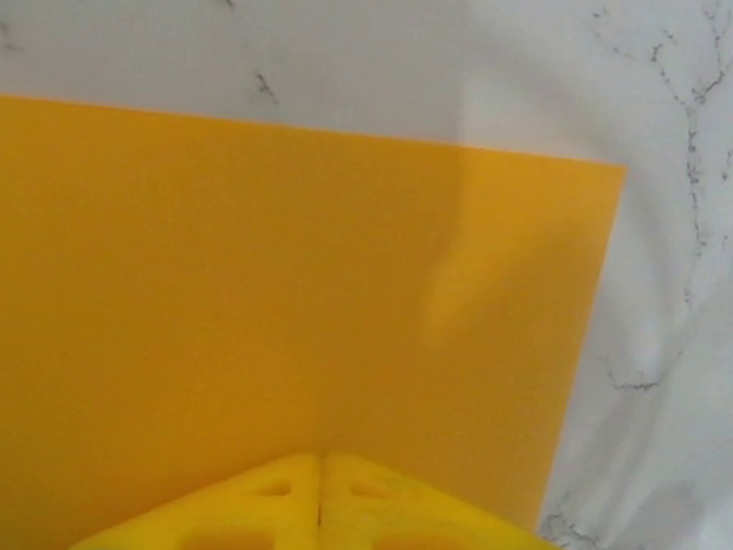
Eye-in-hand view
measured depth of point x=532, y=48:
9.8 cm
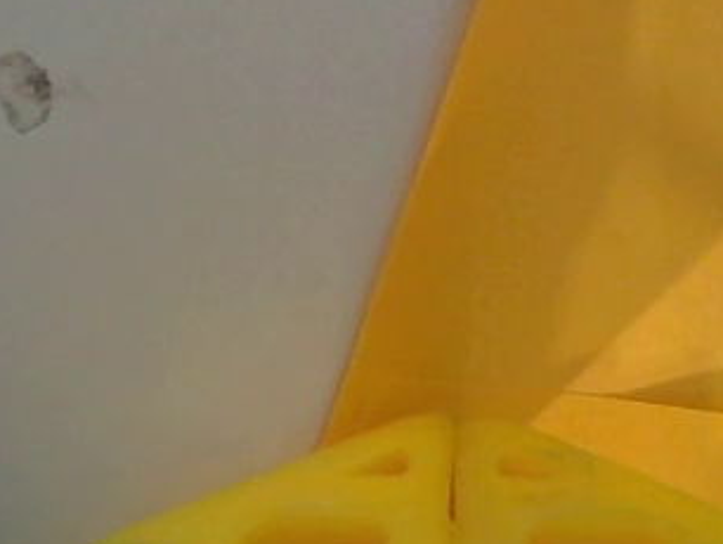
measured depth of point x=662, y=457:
11.8 cm
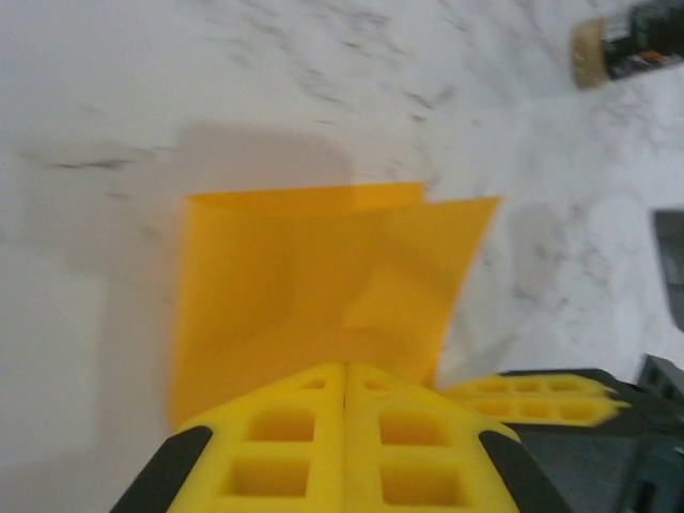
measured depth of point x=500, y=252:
19.1 cm
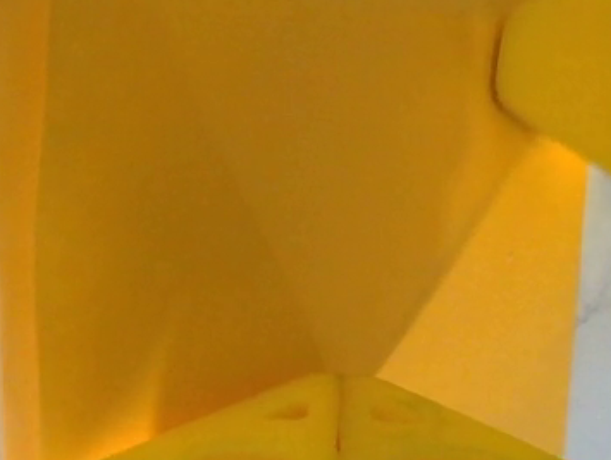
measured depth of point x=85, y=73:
6.9 cm
